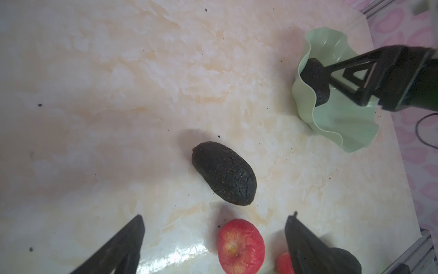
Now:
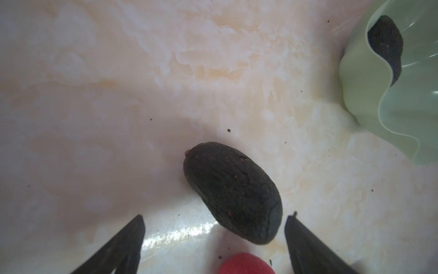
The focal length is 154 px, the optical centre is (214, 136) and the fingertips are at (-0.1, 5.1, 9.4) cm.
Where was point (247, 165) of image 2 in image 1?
[231, 153]
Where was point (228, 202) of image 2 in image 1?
[221, 174]
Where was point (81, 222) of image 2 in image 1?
[126, 199]
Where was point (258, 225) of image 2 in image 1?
[240, 188]
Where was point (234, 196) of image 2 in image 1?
[224, 170]
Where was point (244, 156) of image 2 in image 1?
[229, 148]
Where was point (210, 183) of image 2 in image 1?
[210, 164]
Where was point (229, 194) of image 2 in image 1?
[221, 170]
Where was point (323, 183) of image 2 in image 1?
[290, 173]
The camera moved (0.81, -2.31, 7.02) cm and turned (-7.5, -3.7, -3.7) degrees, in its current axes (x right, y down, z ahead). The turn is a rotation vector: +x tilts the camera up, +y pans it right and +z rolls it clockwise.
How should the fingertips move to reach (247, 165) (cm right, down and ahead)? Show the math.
Match in image 1: (231, 153)
Lens distortion: small
Without the rotation = (231, 153) rotated by (7.5, 3.7, 3.7) degrees = (241, 134)
Parallax in y = 134 - 165 = -31 px
Pixels from centre = 134 - 136 = -2 px
Depth = (focal length * move down - pixels from centre * move ahead) / parallax = (154 * (-2.31) - (-2) * 7.02) / (-31) = (-355.74 - (-14.04)) / (-31) = -341.7 / (-31) = 11.0 cm
Right of the camera: about 2.4 cm
Down from the camera: about 1.9 cm
Offset = (right, down, depth) - fingertips = (2.4, 1.9, 11.0) - (-0.1, 5.1, 9.4) = (2.5, -3.2, 1.6) cm
Would the fingertips close on that exact spot? no
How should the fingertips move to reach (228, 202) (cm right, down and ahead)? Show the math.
Match in image 1: (221, 174)
Lens distortion: small
Without the rotation = (221, 174) rotated by (7.5, 3.7, 3.7) degrees = (229, 154)
Parallax in y = 154 - 202 = -48 px
Pixels from centre = 154 - 136 = 18 px
Depth = (focal length * move down - pixels from centre * move ahead) / parallax = (154 * (-2.31) - 18 * 7.02) / (-48) = (-355.74 - 126.36) / (-48) = -482.1 / (-48) = 10.0 cm
Right of the camera: about 0.9 cm
Down from the camera: about 4.0 cm
Offset = (right, down, depth) - fingertips = (0.9, 4.0, 10.0) - (-0.1, 5.1, 9.4) = (1.0, -1.1, 0.6) cm
Would the fingertips close on that exact spot? maybe
